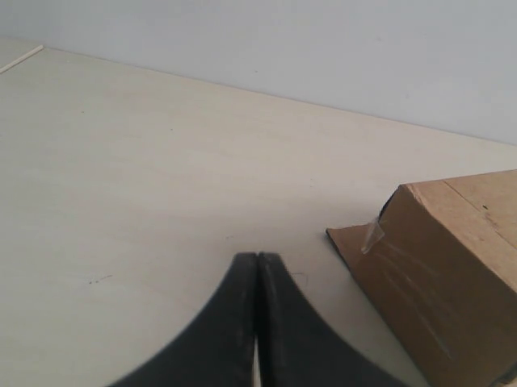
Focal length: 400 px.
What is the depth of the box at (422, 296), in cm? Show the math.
Real size ≈ 14.2 cm
Edge pixels: (422, 182), (422, 371)
Size in the image = 371 - 182 = 189 px
Depth = focal length × real size / size in the image = 400 × 14.2 / 189 = 30.1 cm
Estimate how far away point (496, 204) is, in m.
0.32
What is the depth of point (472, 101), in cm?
66.3
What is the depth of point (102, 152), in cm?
46.1
